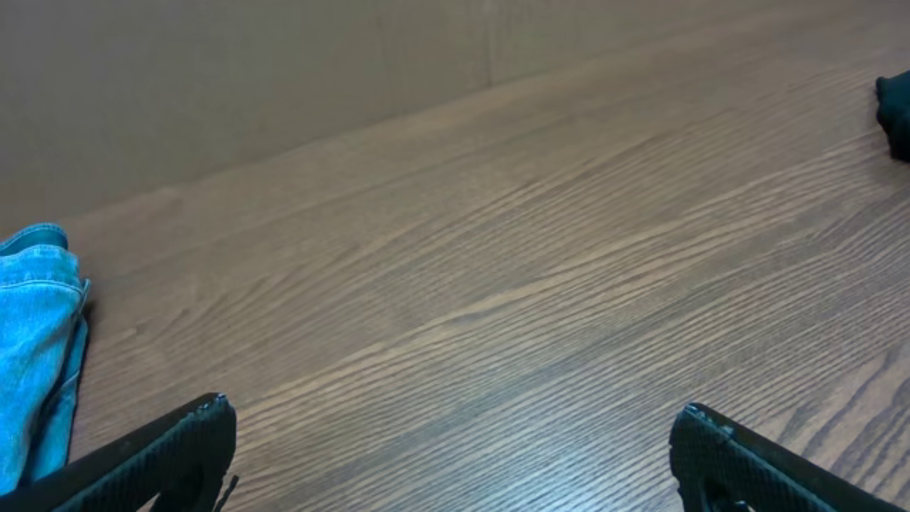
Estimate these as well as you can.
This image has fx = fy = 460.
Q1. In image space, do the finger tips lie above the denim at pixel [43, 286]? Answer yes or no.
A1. No

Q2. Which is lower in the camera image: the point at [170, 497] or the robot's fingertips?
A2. The point at [170, 497]

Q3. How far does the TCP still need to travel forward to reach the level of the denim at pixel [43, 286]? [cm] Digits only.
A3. 21.2

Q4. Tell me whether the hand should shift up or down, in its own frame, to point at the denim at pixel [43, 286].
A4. down

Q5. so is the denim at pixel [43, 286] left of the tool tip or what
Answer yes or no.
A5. Yes

